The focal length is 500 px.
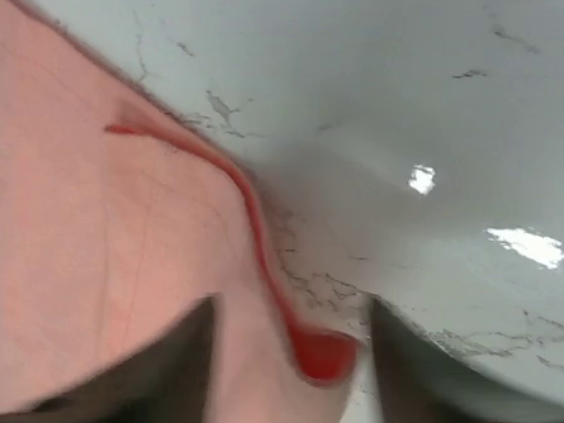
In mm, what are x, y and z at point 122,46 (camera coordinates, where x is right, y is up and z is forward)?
(-57, 59, 181)

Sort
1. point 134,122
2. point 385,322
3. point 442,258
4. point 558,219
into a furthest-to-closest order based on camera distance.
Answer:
point 134,122
point 442,258
point 558,219
point 385,322

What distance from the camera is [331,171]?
0.167m

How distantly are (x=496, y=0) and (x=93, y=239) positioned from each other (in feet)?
0.605

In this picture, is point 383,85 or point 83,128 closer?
point 383,85

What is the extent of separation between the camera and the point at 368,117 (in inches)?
6.03

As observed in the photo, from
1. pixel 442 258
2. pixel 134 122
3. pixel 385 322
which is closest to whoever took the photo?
pixel 385 322

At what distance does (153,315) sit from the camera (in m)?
0.232

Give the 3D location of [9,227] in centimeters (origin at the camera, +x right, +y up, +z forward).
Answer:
(-13.6, -0.8, 25.1)

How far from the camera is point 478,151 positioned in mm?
143

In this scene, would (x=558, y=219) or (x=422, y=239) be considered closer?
(x=558, y=219)

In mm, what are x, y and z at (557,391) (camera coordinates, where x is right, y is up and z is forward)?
(97, -64, 168)

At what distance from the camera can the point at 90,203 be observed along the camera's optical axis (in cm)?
21.7

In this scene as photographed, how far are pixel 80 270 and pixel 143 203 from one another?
0.211 feet

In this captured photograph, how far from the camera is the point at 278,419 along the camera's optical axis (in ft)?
0.728

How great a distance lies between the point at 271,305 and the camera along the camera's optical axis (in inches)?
7.90

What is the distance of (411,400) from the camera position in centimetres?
8.2

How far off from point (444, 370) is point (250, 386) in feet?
0.484

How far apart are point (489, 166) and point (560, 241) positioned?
0.103ft

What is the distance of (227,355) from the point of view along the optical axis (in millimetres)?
220

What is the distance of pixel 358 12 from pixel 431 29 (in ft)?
0.069

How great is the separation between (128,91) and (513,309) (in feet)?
0.518

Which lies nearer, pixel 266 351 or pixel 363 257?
pixel 363 257
